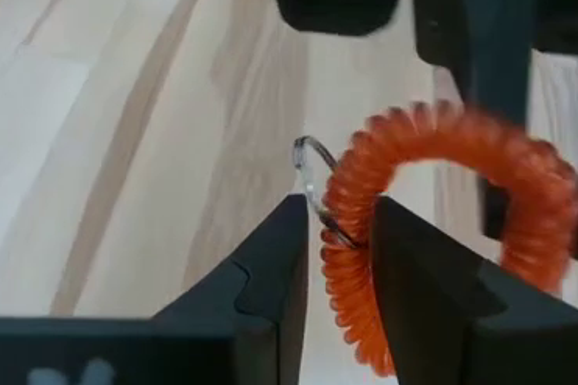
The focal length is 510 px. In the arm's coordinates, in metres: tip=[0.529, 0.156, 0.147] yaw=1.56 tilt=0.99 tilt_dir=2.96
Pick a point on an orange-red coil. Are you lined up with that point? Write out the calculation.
Orange-red coil: pixel (466, 137)
Spot straight below the gripper: (339, 213)
Gap right in the picture ~ 0.014 m
Gap up in the picture ~ 0.003 m
Picture right, in the arm's axes = (cos(yaw), sin(yaw)) = (cos(1.56), sin(1.56)) = (0.011, 1.000)
Picture up, in the arm's axes = (-sin(yaw), cos(yaw)) = (-1.000, 0.011)
Move = gap right * picture right + gap up * picture up = 0.014 * (0.011, 1.000) + 0.003 * (-1.000, 0.011) = (-0.003, 0.014) m
Target = tip + move = (0.529, 0.156) + (-0.003, 0.014) = (0.526, 0.170) m
Length of the move = sqrt((-0.003)**2 + 0.014**2) = 0.014 m
Lined up (within 0.02 m)? 0.014 < 0.02, so yes
